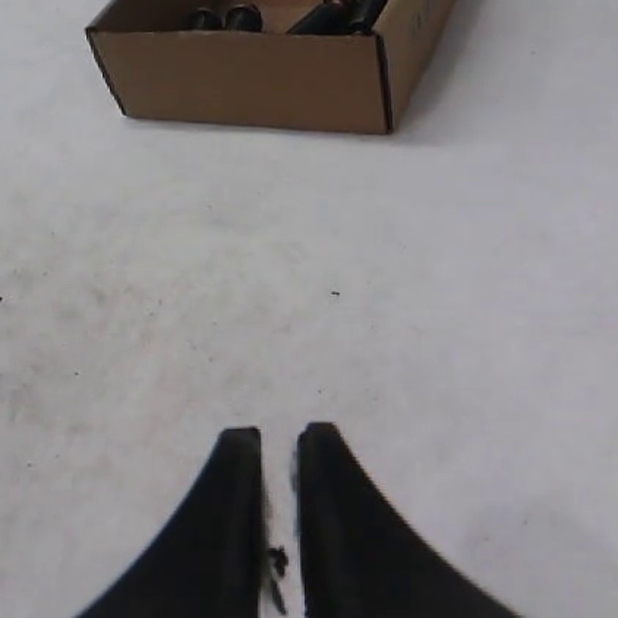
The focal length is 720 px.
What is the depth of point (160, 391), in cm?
25.7
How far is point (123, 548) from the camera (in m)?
0.219
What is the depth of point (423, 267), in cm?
27.0
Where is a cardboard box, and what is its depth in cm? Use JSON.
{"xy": [239, 79], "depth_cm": 33.0}
